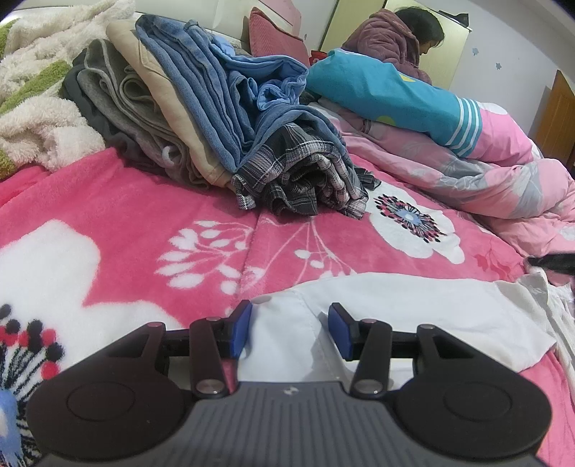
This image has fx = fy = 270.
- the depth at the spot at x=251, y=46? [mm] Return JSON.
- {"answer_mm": 707}
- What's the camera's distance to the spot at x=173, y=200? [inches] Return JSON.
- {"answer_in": 8.4}
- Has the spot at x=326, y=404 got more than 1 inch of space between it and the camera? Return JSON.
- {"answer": true}
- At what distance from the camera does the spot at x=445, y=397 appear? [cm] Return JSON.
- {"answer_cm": 5.0}
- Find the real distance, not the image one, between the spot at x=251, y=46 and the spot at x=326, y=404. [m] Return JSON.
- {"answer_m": 0.968}
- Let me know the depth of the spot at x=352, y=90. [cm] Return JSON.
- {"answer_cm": 53.9}
